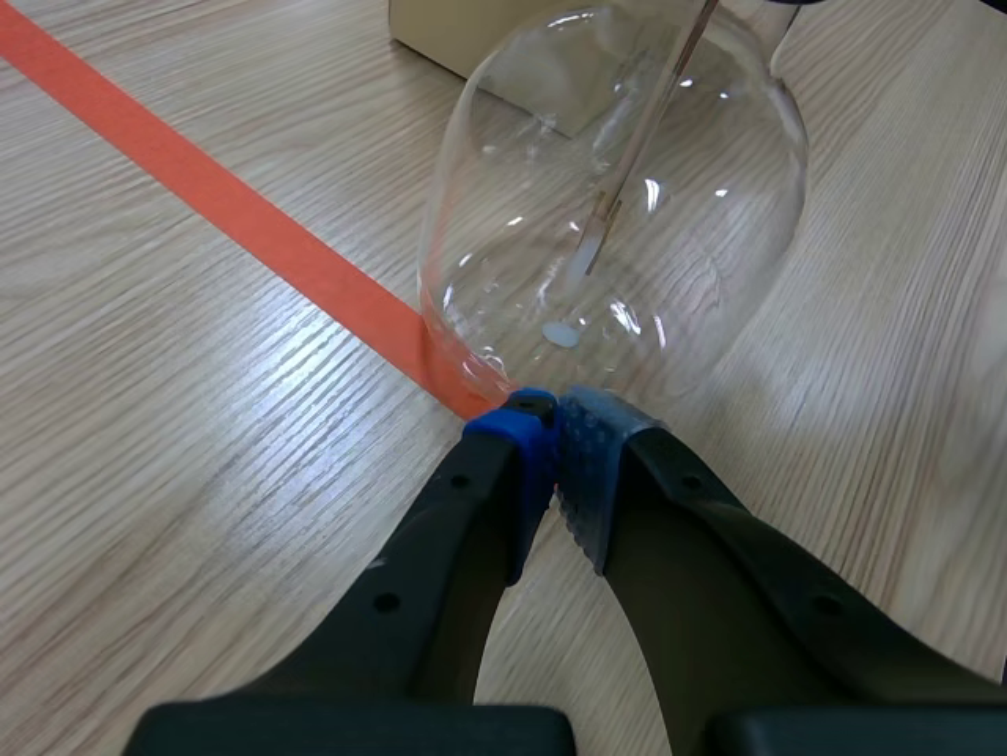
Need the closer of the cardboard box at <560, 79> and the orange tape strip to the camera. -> cardboard box
